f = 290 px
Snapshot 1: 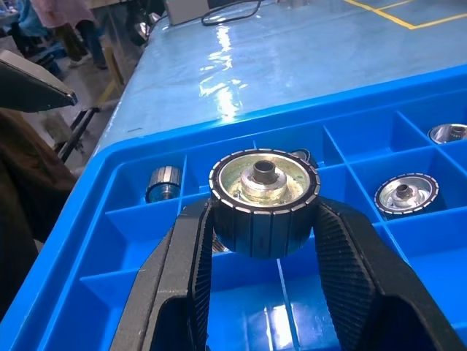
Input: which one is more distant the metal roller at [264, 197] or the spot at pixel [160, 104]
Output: That's the spot at pixel [160, 104].
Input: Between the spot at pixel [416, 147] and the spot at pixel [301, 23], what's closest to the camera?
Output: That's the spot at pixel [416, 147].
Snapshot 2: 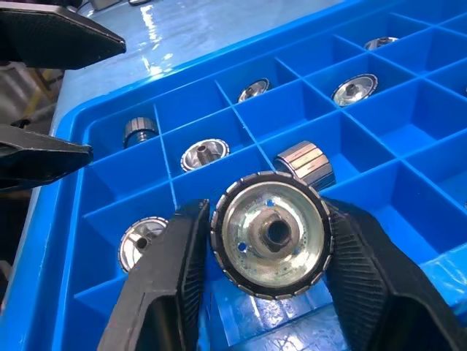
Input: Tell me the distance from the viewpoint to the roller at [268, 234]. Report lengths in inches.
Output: 3.6 inches or so.
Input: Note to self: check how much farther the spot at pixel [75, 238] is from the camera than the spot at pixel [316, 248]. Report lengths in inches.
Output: That's about 2.6 inches.
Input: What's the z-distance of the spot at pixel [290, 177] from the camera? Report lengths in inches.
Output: 3.6 inches.
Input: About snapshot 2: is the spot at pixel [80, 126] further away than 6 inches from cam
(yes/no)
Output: Yes.
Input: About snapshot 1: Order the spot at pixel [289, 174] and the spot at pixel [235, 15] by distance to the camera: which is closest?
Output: The nearer one is the spot at pixel [289, 174].
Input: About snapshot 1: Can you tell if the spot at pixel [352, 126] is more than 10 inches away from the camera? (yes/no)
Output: No.
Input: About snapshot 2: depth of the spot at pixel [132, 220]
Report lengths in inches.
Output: About 6.9 inches.
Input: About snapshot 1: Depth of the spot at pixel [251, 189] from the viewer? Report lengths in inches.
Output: I'd estimate 3.6 inches.
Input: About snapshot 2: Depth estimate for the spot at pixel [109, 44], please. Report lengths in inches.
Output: Somewhere near 5.3 inches.
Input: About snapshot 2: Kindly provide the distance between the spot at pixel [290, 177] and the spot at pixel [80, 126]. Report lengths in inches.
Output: Around 7.8 inches.
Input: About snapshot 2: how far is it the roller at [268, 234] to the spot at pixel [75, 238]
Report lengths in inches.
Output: Close to 4.5 inches.
